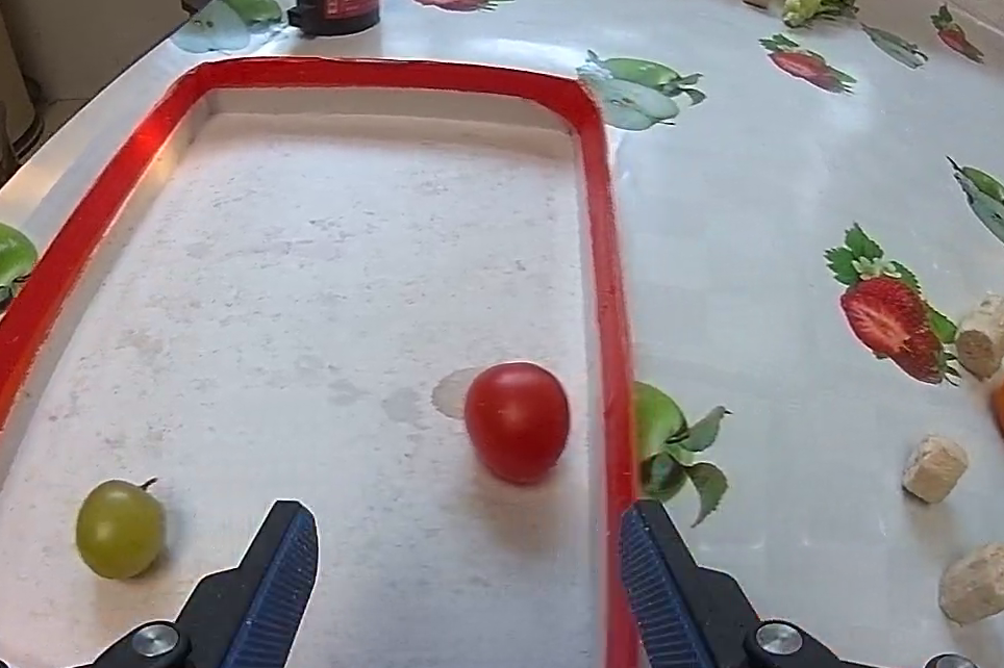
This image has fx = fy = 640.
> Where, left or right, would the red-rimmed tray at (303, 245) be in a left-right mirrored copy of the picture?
Right
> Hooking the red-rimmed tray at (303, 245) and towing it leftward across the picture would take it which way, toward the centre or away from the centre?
Away from the centre
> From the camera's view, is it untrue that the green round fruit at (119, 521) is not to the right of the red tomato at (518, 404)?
No
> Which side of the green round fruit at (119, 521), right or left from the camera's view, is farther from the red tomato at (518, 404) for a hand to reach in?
Left
